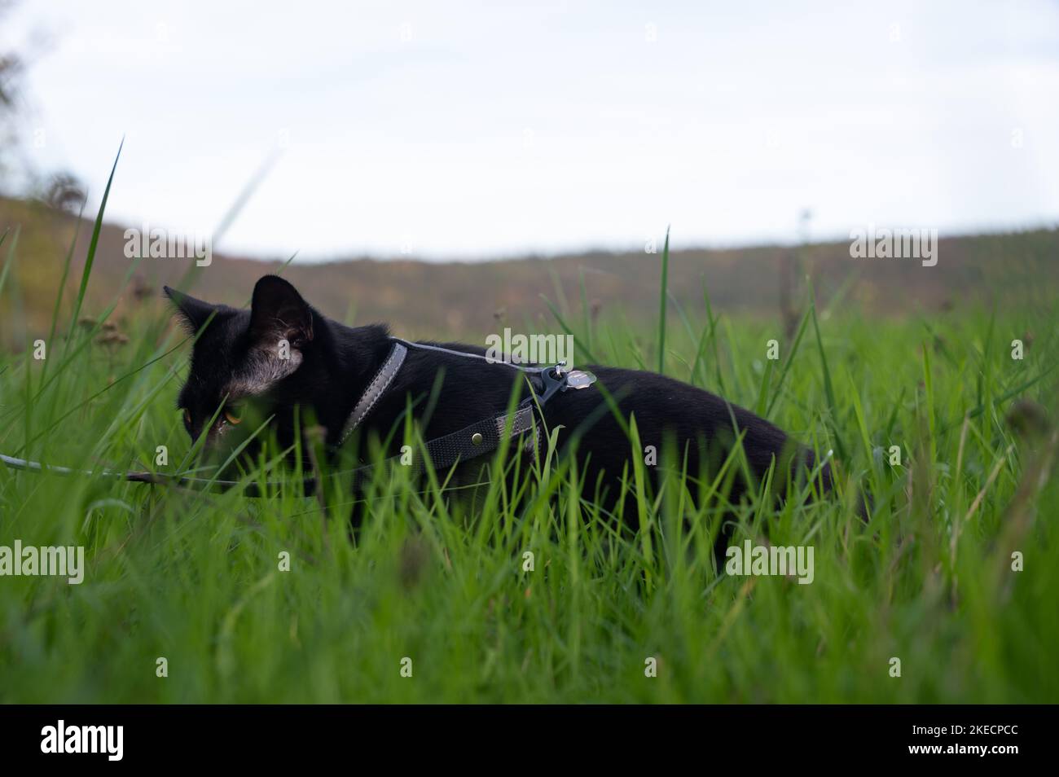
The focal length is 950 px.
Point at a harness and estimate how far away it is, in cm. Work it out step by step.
Pixel: (481, 429)
Endpoints: (345, 423), (595, 380)
Size in the image = sqrt((595 - 345)^2 + (423 - 380)^2) = 254 px
Real size ≈ 15.9 cm
Distance from the camera = focal length * real size / size in the image = 950 * 15.9 / 254 = 59.5 cm
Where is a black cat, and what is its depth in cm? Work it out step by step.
Pixel: (451, 397)
Endpoints: (191, 355), (827, 466)
Size in the image = sqrt((827 - 191)^2 + (466 - 355)^2) = 646 px
Real size ≈ 43.5 cm
Distance from the camera = focal length * real size / size in the image = 950 * 43.5 / 646 = 64.0 cm
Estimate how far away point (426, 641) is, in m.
0.429
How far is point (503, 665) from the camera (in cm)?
42.9
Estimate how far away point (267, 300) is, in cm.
63.4
